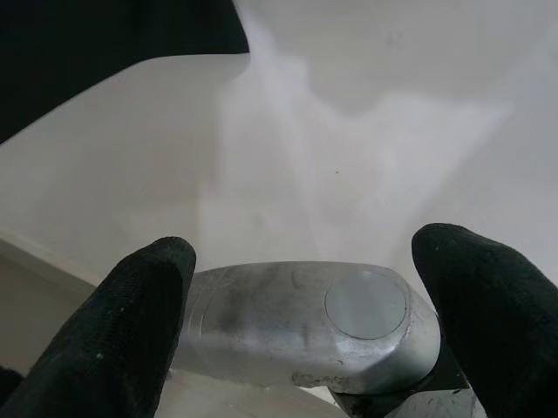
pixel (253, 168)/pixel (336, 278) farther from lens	pixel (253, 168)
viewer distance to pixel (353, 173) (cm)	39.9
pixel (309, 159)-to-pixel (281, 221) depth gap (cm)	7.9
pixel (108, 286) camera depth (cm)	7.1
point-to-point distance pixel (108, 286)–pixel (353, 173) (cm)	35.2
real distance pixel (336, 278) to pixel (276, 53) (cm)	20.5
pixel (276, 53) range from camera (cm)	31.2
